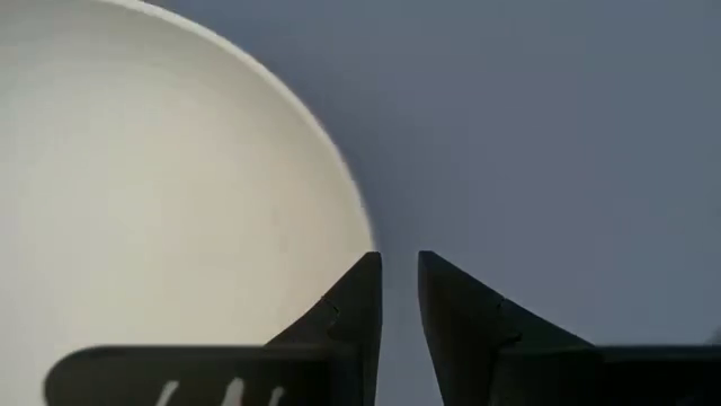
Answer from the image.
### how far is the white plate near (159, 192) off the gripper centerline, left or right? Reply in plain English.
The side offset from the fingertips to the white plate near (159, 192) works out to 0.090 m left.

